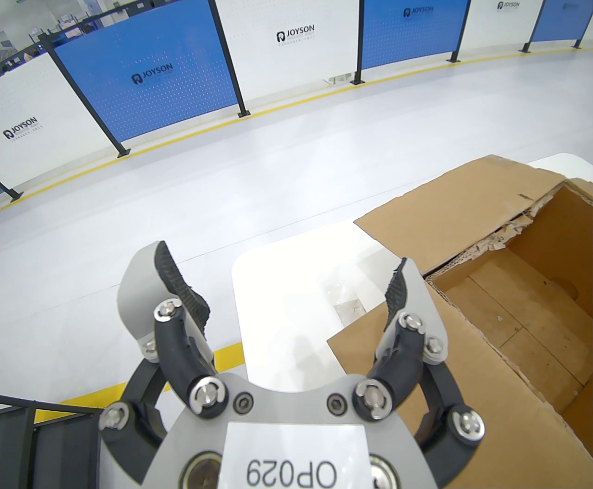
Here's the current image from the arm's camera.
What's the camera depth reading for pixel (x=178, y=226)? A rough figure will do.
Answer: 1.5 metres
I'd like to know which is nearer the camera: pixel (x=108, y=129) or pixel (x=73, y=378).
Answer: pixel (x=73, y=378)
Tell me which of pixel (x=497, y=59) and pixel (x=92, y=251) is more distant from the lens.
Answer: pixel (x=497, y=59)
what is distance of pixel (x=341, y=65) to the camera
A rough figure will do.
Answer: 2.4 metres
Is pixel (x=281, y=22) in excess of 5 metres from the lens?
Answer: no
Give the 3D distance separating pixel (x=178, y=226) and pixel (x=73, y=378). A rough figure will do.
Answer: 1.0 metres
